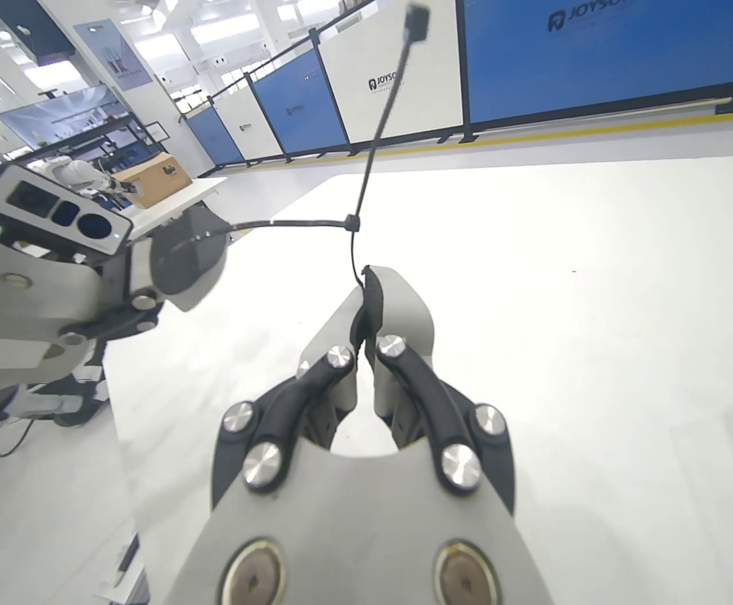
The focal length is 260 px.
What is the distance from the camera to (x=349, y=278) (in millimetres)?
332

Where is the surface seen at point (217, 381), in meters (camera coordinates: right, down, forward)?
(-0.182, 0.106, 0.274)

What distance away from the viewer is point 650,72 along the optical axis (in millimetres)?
1466

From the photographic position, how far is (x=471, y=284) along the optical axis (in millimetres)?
268

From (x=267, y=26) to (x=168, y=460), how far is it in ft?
17.491

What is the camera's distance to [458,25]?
5.938ft

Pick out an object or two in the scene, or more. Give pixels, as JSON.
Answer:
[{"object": "longer strap", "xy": [381, 124]}, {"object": "thin black zip tie", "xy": [351, 247]}]

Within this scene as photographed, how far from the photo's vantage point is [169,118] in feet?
12.232

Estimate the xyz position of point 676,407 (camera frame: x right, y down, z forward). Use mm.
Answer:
(173, 74, 151)

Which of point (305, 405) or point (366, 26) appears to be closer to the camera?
point (305, 405)

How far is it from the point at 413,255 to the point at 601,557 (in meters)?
0.274

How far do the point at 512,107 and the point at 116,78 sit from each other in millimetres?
4726

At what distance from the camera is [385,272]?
0.354 ft

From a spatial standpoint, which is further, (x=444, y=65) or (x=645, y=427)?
(x=444, y=65)

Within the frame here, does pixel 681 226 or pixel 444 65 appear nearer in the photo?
pixel 681 226

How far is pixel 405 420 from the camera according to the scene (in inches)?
3.11

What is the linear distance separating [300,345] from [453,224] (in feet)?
0.815

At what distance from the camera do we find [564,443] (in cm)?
15.5
